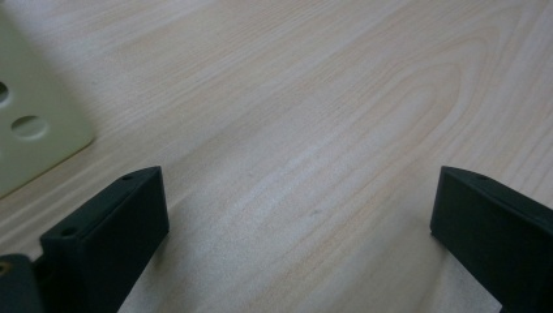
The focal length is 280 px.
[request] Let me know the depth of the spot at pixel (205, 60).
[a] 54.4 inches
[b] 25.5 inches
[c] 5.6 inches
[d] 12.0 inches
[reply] c
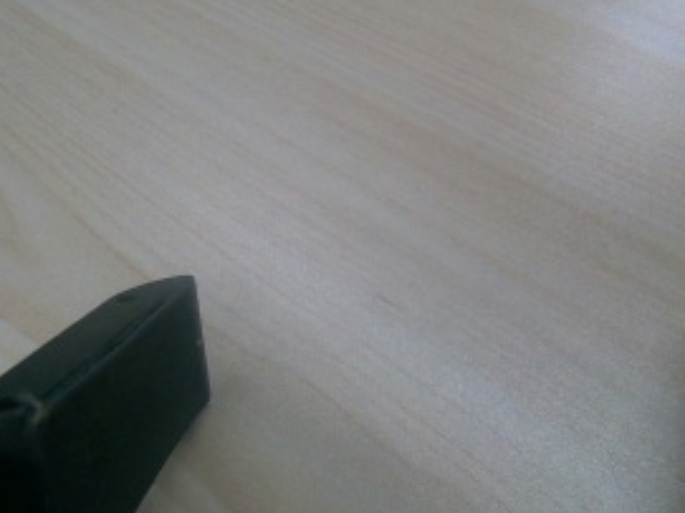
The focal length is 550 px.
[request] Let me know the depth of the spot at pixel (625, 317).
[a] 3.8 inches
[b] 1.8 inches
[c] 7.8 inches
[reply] a
